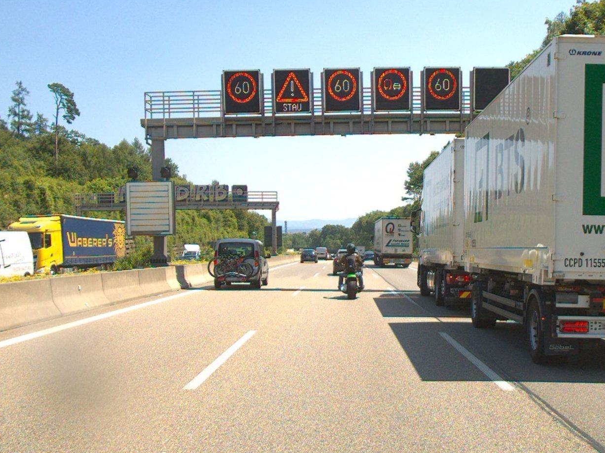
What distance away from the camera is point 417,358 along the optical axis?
11108 mm

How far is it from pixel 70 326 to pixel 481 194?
835 cm

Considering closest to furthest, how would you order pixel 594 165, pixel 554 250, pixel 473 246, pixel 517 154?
pixel 594 165, pixel 554 250, pixel 517 154, pixel 473 246

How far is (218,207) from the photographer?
265ft

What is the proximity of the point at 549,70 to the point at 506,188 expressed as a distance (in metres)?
2.96

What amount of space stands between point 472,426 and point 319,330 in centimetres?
829

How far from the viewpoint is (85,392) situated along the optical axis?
28.4 feet

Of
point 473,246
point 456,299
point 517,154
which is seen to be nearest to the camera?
point 517,154

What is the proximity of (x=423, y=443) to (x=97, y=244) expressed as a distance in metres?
54.5

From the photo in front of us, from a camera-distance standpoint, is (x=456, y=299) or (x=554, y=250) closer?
(x=554, y=250)

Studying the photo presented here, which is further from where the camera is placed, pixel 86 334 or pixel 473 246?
pixel 473 246

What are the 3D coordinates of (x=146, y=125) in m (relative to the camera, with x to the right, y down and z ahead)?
(-5.92, -3.68, 30.81)

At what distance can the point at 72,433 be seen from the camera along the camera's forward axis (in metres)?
6.75

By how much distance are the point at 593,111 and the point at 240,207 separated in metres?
72.3

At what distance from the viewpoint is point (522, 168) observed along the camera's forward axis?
447 inches

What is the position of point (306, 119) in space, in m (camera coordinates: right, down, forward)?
(0.16, -3.91, 30.69)

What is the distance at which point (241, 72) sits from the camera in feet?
99.9

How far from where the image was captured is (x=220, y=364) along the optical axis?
10.5 meters

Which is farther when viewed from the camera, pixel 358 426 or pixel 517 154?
pixel 517 154

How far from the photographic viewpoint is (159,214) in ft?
100

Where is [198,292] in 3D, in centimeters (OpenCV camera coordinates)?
(-366, 222, 2830)

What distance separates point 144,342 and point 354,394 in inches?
225

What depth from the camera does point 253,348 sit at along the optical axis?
40.3 feet
